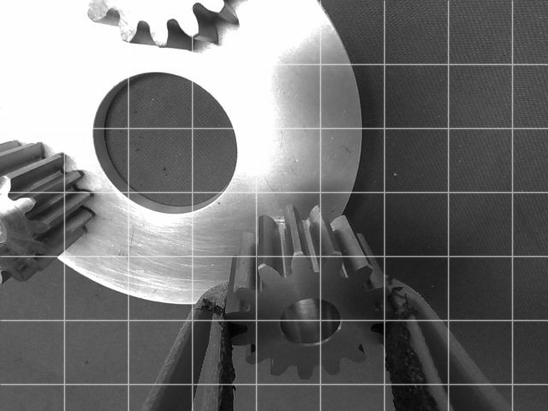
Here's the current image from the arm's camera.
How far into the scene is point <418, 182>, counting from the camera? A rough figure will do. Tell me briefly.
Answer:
From the lens, point <418, 182> is about 129 millimeters away.
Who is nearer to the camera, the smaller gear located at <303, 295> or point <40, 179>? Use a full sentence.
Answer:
Weighing the smaller gear located at <303, 295> against point <40, 179> for camera distance, the nearer is the smaller gear located at <303, 295>.
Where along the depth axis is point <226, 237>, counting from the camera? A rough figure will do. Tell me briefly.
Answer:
Measured from the camera, point <226, 237> is 129 millimeters away.
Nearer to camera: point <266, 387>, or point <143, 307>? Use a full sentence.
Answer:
The nearer to the camera, of point <266, 387> and point <143, 307>, is point <143, 307>.
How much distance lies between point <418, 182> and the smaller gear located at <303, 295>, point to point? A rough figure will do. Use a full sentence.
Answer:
The real-world distance between point <418, 182> and the smaller gear located at <303, 295> is approximately 77 millimeters.
